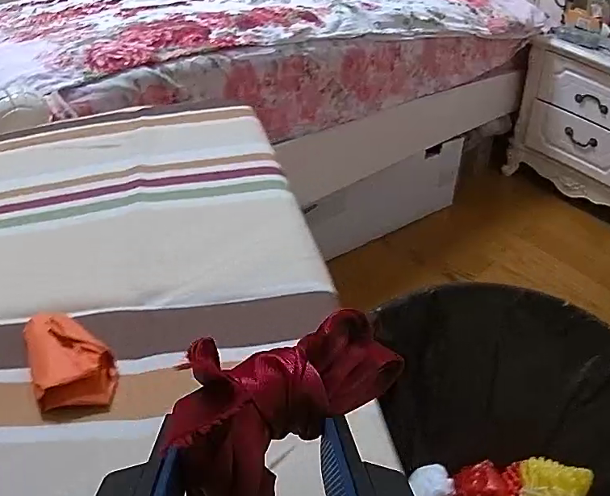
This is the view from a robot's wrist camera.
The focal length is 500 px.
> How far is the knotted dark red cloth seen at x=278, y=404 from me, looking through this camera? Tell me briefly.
Roughly 4.0 inches from the viewpoint.
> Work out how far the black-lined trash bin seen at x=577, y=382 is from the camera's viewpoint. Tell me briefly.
13.3 inches or so.
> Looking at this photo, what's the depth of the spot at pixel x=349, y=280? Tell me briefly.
Roughly 48.7 inches from the viewpoint.
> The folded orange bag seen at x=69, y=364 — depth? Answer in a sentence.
Its depth is about 7.0 inches.
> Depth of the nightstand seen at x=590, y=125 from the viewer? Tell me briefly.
Close to 57.1 inches.
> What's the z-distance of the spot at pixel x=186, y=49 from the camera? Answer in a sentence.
That's 27.7 inches.
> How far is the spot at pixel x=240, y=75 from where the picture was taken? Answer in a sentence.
It's 30.2 inches away.
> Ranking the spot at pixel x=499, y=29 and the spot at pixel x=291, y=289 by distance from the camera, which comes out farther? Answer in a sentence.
I think the spot at pixel x=499, y=29.
